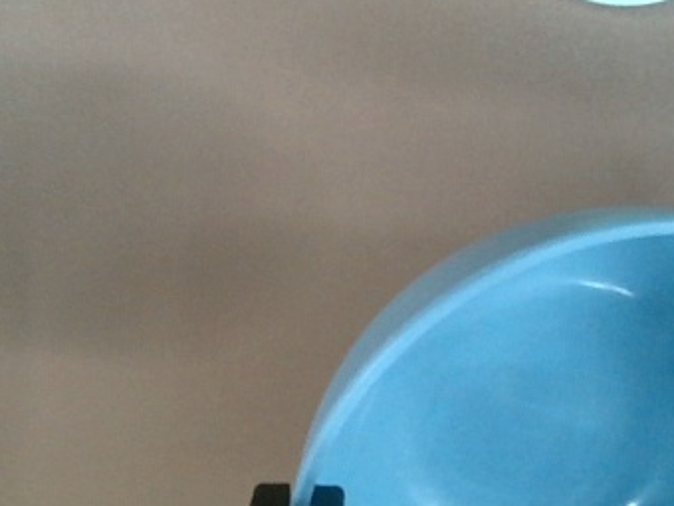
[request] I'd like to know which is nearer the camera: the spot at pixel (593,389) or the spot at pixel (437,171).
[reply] the spot at pixel (593,389)
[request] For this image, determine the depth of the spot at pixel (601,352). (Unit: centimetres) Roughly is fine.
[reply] 19 cm
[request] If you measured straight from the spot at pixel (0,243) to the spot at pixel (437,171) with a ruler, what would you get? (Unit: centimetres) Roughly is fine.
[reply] 21 cm
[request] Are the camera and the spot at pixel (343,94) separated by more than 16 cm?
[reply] yes
